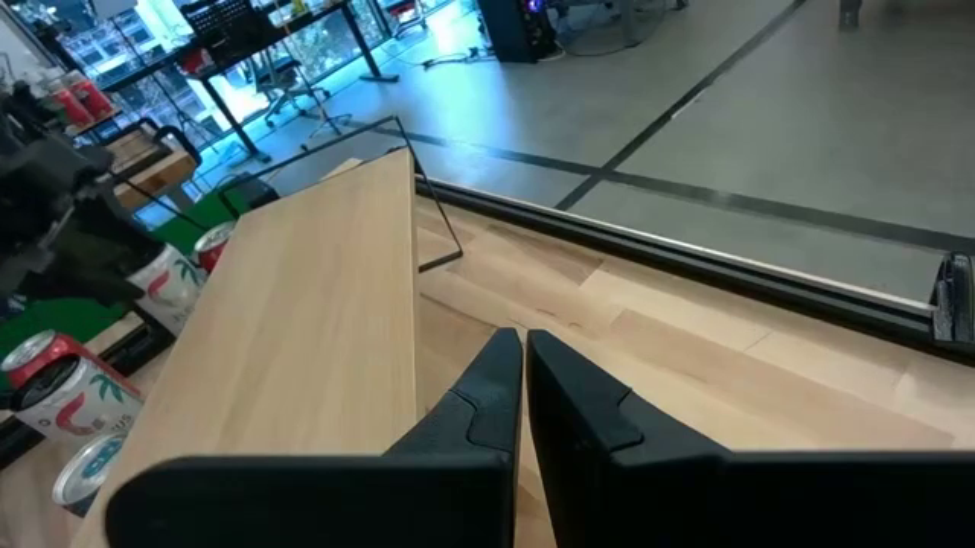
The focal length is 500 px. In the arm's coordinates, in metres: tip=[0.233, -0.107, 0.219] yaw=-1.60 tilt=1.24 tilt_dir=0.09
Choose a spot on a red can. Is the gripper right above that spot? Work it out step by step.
Red can: at (49, 344)
Where the gripper would land: below the picture
Error right in the picture ≈ -0.378 m
Error up in the picture ≈ 0.165 m
Picture right, in the arm's axes = (cos(yaw), sin(yaw)) = (cos(-1.60), sin(-1.60)) = (-0.029, -1.000)
Picture up, in the arm's axes = (-sin(yaw), cos(yaw)) = (1.000, -0.029)
Move = error right · picture right + error up · picture up = -0.378 · (-0.029, -1.000) + 0.165 · (1.000, -0.029) = (0.176, 0.373) m
Goal = tip + move = (0.233, -0.107) + (0.176, 0.373) = (0.409, 0.266) m
Length of the move = √(0.176² + 0.373²) = 0.412 m
Lined up (within 0.02 m)? 0.412 ≥ 0.02, so no
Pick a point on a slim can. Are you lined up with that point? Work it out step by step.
Slim can: at (72, 404)
Where the gripper would land: below the picture
Error right in the picture ≈ -0.345 m
Error up in the picture ≈ 0.121 m
Picture right, in the arm's axes = (cos(yaw), sin(yaw)) = (cos(-1.60), sin(-1.60)) = (-0.029, -1.000)
Picture up, in the arm's axes = (-sin(yaw), cos(yaw)) = (1.000, -0.029)
Move = error right · picture right + error up · picture up = -0.345 · (-0.029, -1.000) + 0.121 · (1.000, -0.029) = (0.131, 0.341) m
Goal = tip + move = (0.233, -0.107) + (0.131, 0.341) = (0.364, 0.234) m
Length of the move = √(0.131² + 0.341²) = 0.365 m
Lined up (within 0.02 m)? 0.365 ≥ 0.02, so no
